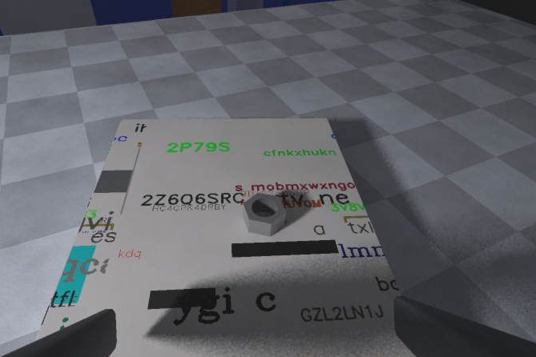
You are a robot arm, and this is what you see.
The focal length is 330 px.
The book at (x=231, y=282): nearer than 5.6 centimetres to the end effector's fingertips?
Yep
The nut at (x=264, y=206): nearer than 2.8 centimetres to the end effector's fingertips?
Nope
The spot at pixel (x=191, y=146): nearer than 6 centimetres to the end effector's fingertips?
Nope
